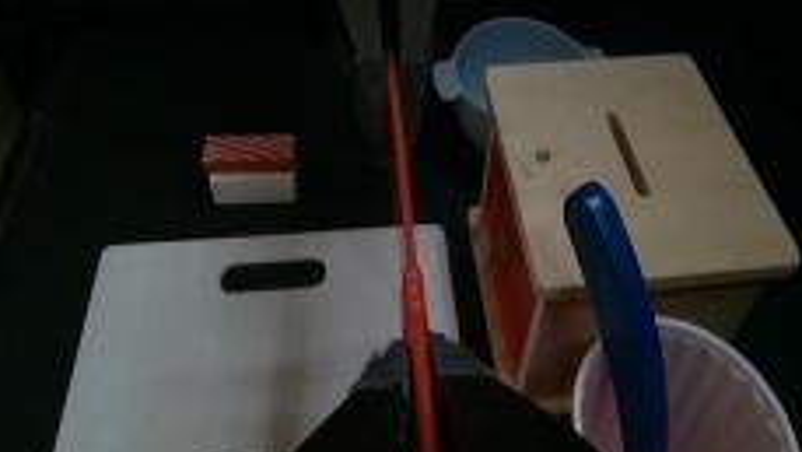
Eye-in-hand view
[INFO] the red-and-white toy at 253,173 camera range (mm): 447
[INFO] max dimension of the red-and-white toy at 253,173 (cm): 7
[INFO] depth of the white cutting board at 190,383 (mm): 376
